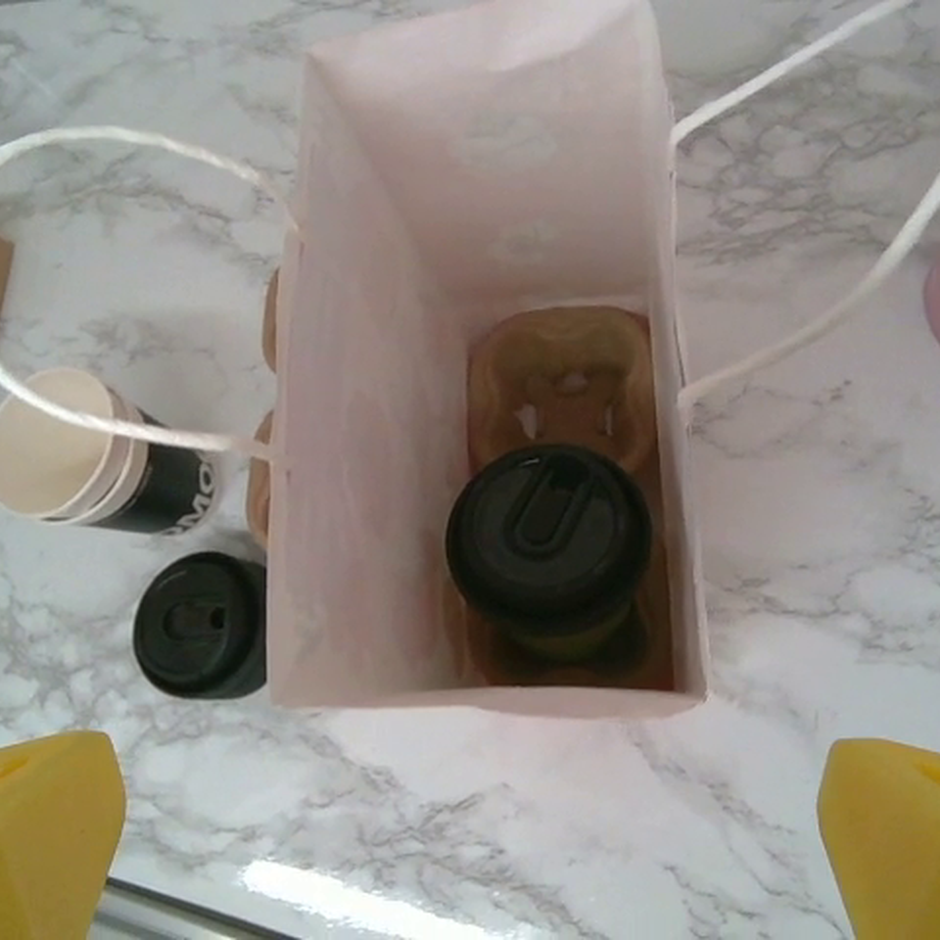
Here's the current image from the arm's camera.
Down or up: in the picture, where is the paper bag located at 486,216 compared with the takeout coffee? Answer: Up
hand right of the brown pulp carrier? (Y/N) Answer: N
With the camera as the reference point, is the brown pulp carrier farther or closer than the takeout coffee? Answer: Farther
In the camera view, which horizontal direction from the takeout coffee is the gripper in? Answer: Left
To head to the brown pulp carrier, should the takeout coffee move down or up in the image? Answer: Up
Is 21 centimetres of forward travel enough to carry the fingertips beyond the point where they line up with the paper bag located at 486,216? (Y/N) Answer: N
